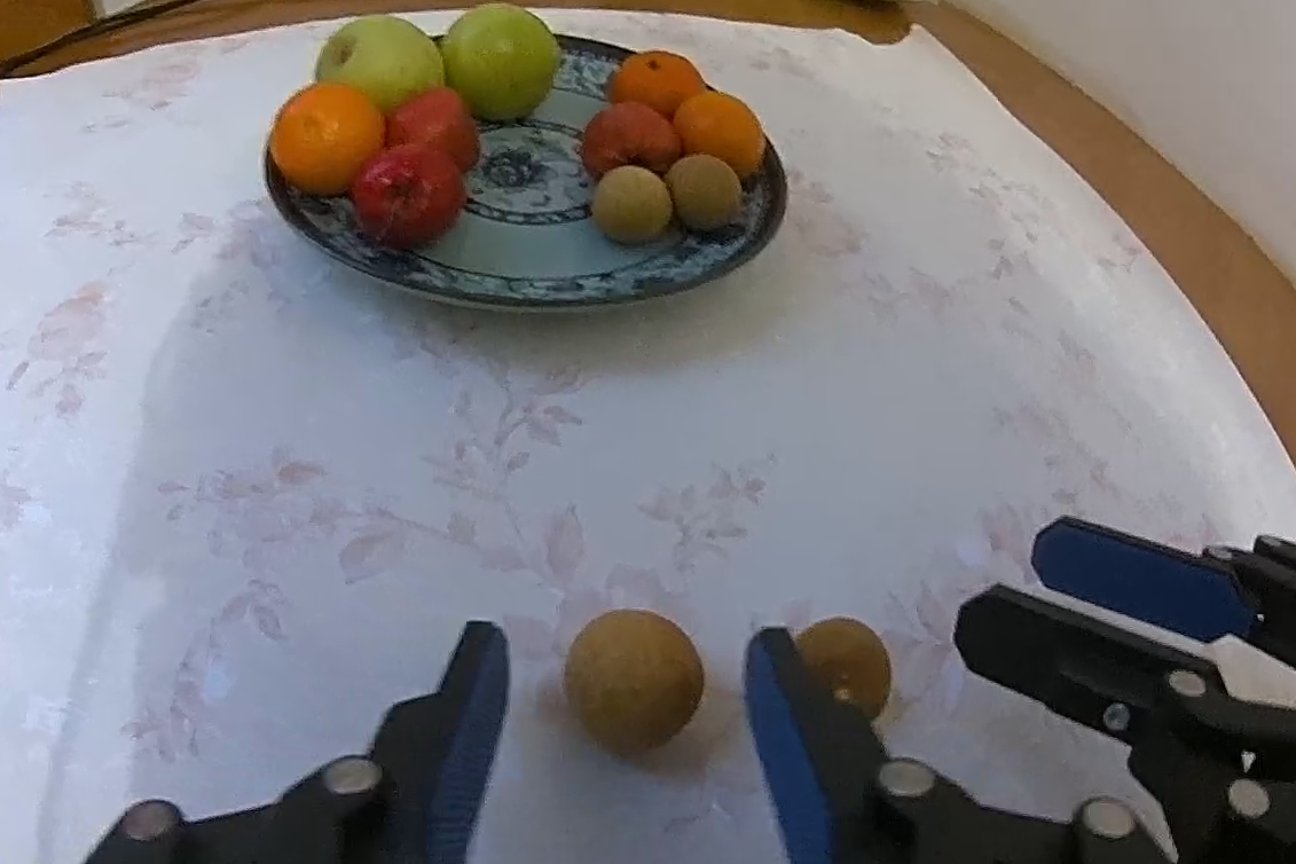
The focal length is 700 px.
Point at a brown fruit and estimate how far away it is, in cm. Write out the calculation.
Pixel: (634, 680)
Edges: (582, 629), (681, 728)
Apparent size = √((681 − 582)² + (728 − 629)²) = 140 px
Real size ≈ 2.6 cm
Depth = focal length × real size ÷ apparent size = 700 × 2.6 ÷ 140 = 13.0 cm
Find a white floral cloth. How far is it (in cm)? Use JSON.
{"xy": [149, 499], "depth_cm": 13.9}
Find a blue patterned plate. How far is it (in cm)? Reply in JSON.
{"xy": [525, 245], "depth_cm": 20.1}
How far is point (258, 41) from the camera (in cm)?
27.9
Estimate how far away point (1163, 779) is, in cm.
7.7
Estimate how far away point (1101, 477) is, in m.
0.202
